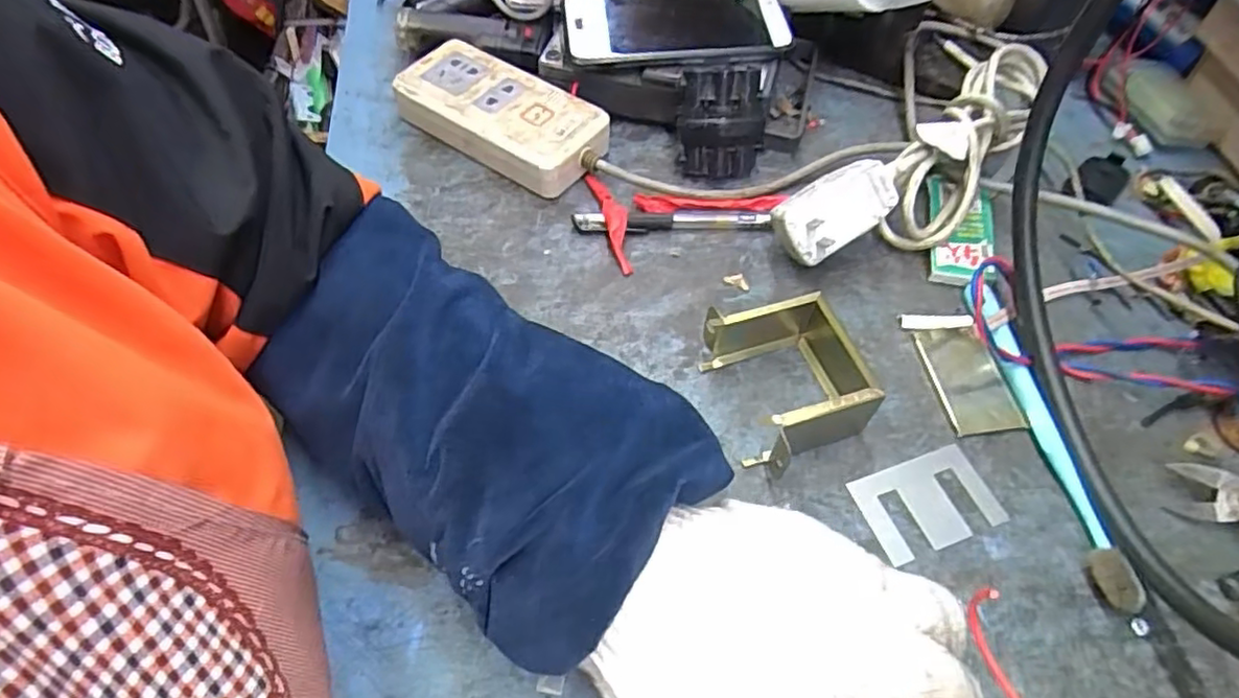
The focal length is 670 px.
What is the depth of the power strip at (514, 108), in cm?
46.9
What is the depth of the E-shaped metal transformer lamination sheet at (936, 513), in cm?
32.9
